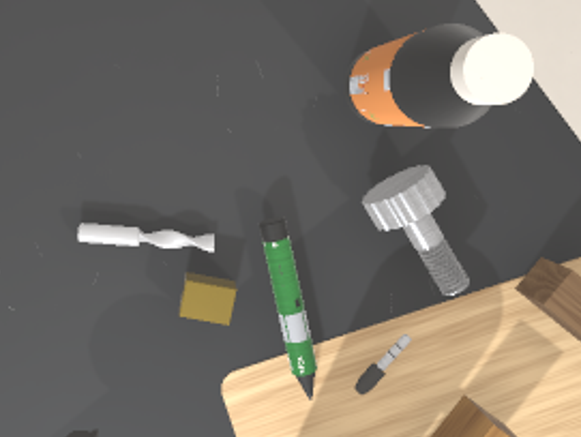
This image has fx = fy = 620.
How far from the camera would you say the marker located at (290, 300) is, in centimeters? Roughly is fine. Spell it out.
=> Forty-two centimetres
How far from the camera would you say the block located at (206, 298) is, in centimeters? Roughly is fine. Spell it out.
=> Forty centimetres
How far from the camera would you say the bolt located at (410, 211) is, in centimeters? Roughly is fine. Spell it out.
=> Thirty-nine centimetres
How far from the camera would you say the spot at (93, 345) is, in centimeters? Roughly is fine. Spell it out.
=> Forty-two centimetres
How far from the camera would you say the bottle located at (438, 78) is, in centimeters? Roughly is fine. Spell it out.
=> Twenty-nine centimetres
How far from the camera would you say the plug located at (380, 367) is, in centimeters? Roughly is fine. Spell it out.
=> Forty-four centimetres
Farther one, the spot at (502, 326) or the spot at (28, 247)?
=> The spot at (502, 326)
